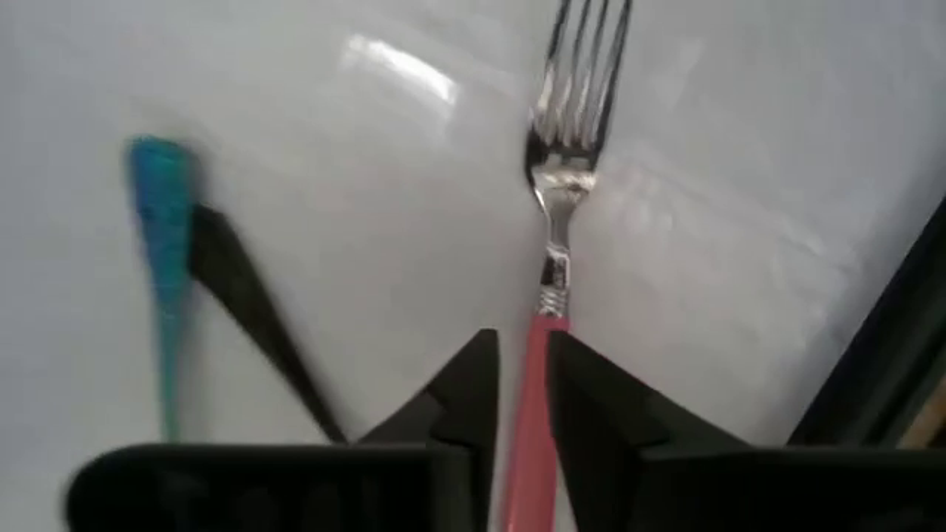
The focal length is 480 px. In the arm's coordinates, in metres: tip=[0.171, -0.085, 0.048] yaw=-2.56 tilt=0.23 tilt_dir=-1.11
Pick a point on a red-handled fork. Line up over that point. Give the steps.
Red-handled fork: at (550, 222)
Spot straight below the gripper: (503, 298)
Gap right in the picture ≈ 0.017 m
Gap up in the picture ≈ 0.027 m
Picture right, in the arm's axes = (cos(yaw), sin(yaw)) = (cos(-2.56), sin(-2.56)) = (-0.836, -0.549)
Picture up, in the arm's axes = (-sin(yaw), cos(yaw)) = (0.549, -0.836)
Move = gap right × picture right + gap up × picture up = 0.017 × (-0.836, -0.549) + 0.027 × (0.549, -0.836) = (0.001, -0.032) m
Target = tip + move = (0.171, -0.085) + (0.001, -0.032) = (0.172, -0.117) m
Distance to move = √(0.001² + (-0.032)²) = 0.032 m
Lined up before moving (within 0.02 m)? 0.032 ≥ 0.02, so no
